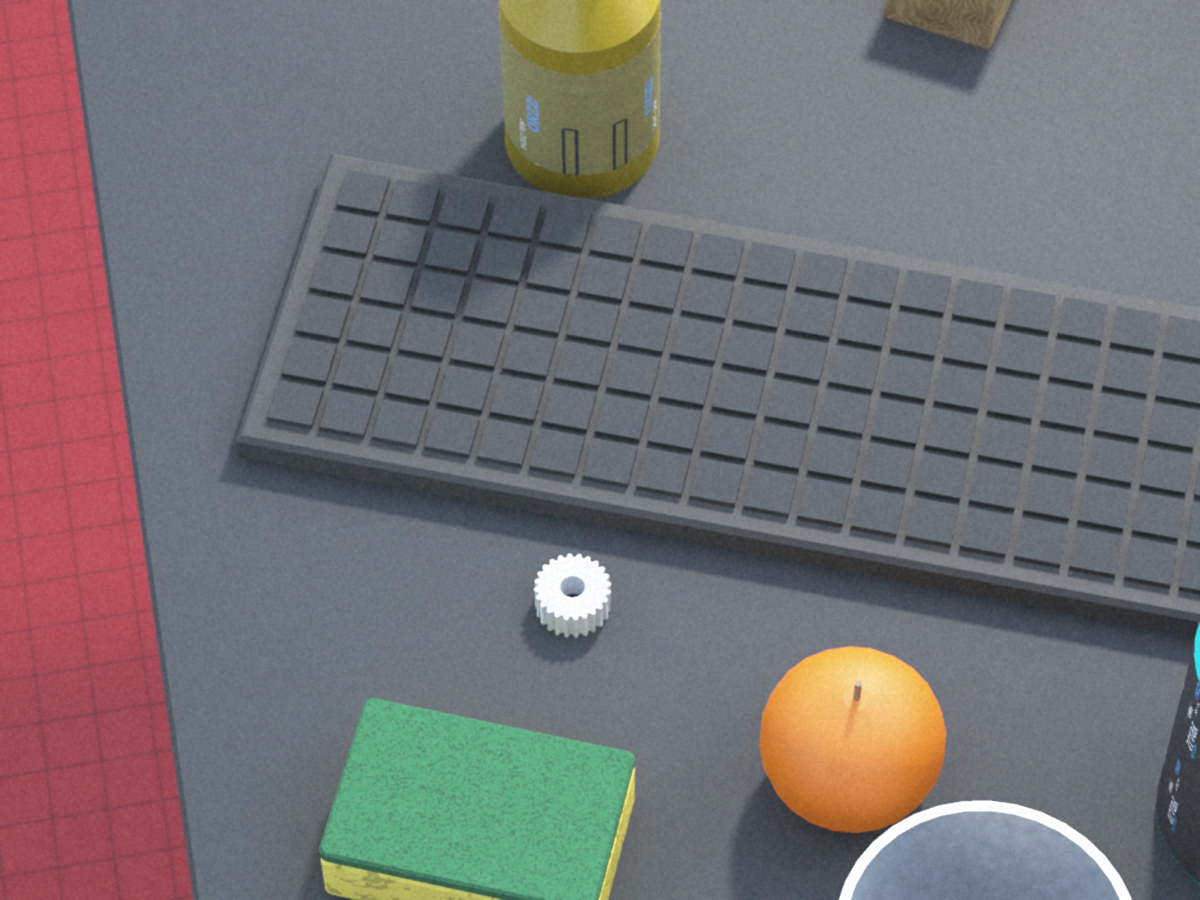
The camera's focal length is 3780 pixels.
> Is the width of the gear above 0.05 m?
no
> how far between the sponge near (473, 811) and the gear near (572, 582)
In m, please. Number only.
0.11
